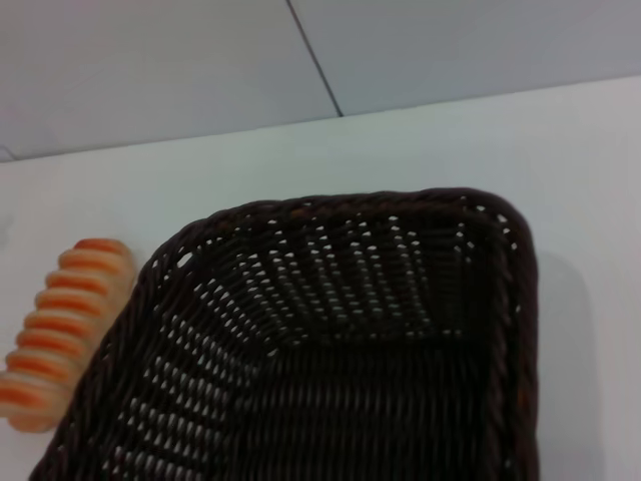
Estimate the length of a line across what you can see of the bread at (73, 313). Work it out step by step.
Actual size: about 13.8 cm
Opposite edges: (11, 425), (114, 240)
Size in pixels = sqrt((114 - 11)^2 + (425 - 240)^2) = 212 px
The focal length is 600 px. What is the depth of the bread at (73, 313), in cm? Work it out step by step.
Depth = focal length * actual size / size in pixels = 600 * 13.8 / 212 = 39.1 cm
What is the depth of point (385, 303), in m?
0.345
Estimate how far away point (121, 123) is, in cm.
56.6
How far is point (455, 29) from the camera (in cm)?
41.6
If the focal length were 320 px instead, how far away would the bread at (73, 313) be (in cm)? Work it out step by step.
Depth = focal length * actual size / size in pixels = 320 * 13.8 / 212 = 20.8 cm
